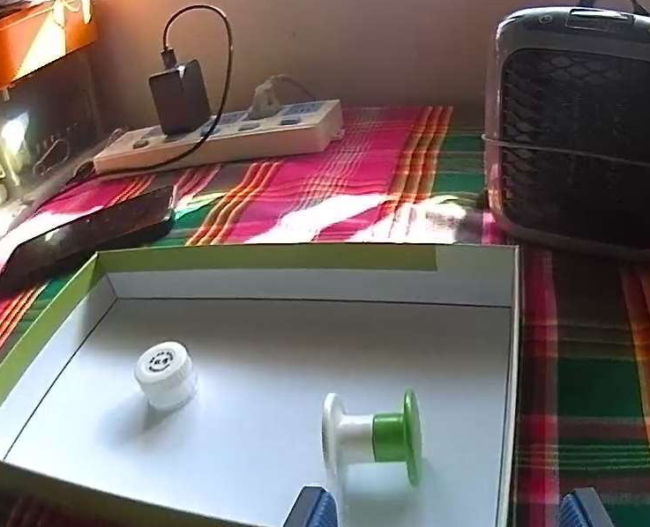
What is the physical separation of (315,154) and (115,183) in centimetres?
21.6

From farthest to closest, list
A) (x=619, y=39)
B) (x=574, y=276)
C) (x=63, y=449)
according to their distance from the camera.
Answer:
1. (x=574, y=276)
2. (x=63, y=449)
3. (x=619, y=39)

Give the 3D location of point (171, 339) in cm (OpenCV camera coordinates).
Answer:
(-8.3, 3.8, 28.2)

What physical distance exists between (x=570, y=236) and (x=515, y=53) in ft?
0.330

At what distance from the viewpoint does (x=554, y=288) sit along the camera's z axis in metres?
0.258

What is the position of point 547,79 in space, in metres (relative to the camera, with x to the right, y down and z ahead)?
(0.101, -0.092, 0.236)

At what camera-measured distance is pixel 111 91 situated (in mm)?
690

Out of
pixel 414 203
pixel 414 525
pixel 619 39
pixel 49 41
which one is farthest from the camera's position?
pixel 49 41

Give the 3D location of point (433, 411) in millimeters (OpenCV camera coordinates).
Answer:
(42, 58, 207)

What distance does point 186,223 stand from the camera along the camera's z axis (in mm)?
397

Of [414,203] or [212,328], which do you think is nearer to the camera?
[212,328]

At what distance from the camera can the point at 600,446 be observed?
0.177 m

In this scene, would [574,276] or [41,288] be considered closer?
[574,276]

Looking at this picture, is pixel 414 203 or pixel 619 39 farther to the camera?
pixel 414 203

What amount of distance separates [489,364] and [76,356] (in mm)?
227

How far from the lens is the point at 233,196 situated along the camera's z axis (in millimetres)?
419

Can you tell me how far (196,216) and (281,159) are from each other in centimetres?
10.5

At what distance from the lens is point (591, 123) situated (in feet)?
0.764

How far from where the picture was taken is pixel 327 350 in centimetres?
25.0

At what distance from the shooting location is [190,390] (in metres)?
0.241

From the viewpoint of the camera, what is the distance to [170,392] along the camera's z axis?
0.234m

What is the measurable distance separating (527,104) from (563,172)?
0.039m

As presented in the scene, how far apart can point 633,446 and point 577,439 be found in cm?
2.3
